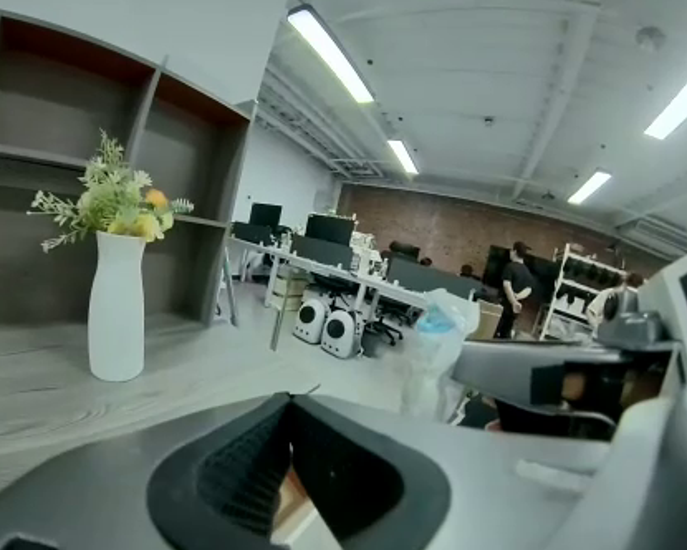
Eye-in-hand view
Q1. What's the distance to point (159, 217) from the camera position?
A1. 332 mm.

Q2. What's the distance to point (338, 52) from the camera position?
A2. 1563 mm.

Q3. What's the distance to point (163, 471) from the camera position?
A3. 39 mm.

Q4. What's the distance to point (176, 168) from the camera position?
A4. 499 mm.

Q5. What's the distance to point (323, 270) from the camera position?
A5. 2740 mm.

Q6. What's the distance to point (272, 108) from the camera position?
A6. 3478 mm.

